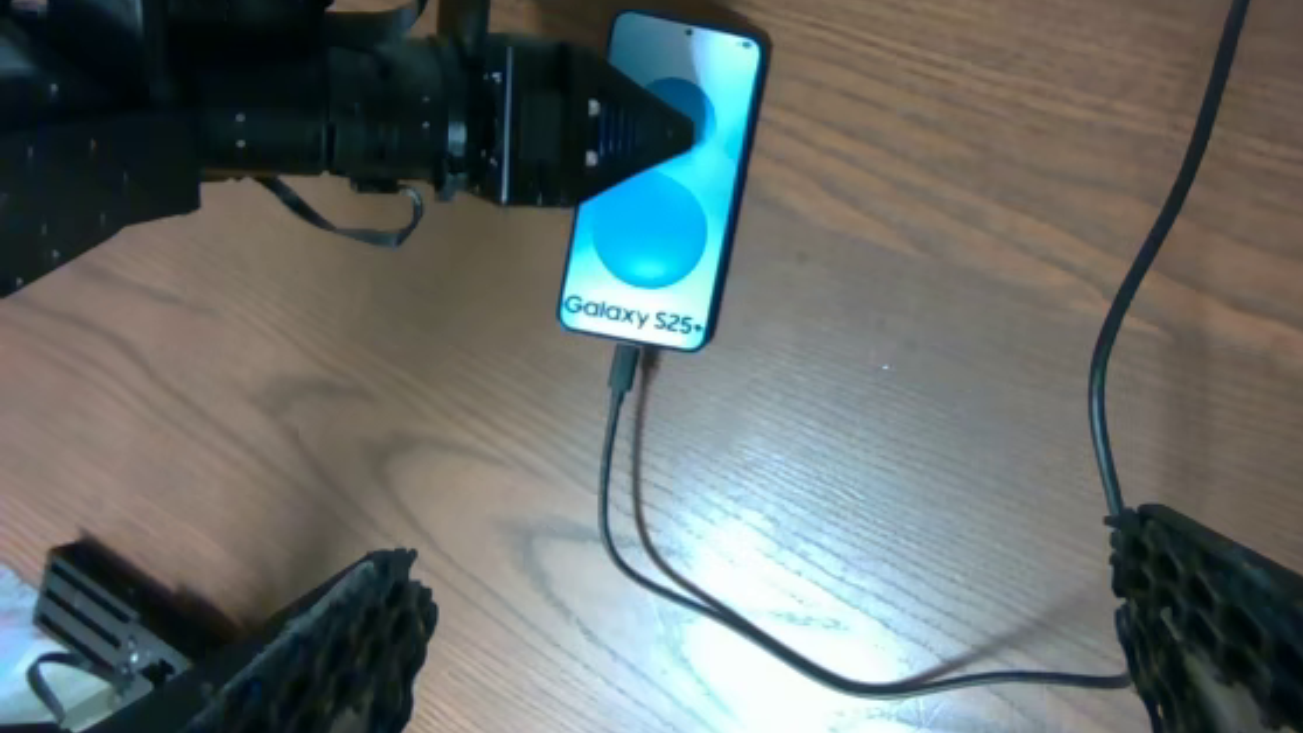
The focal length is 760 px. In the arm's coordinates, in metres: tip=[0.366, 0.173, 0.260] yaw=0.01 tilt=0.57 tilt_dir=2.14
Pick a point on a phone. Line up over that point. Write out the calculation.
Phone: pixel (650, 234)
Spot straight below the gripper: (929, 416)
Offset right in the picture ≈ -0.130 m
Offset up in the picture ≈ 0.085 m
Picture right, in the arm's axes = (cos(yaw), sin(yaw)) = (cos(0.01), sin(0.01)) = (1.000, 0.010)
Picture up, in the arm's axes = (-sin(yaw), cos(yaw)) = (-0.010, 1.000)
Move = offset right · picture right + offset up · picture up = -0.130 · (1.000, 0.010) + 0.085 · (-0.010, 1.000) = (-0.131, 0.084) m
New position = tip + move = (0.366, 0.173) + (-0.131, 0.084) = (0.235, 0.257) m
Distance to move = √((-0.131)² + 0.084²) = 0.156 m
Lined up already (within 0.02 m)? 0.156 ≥ 0.02, so no
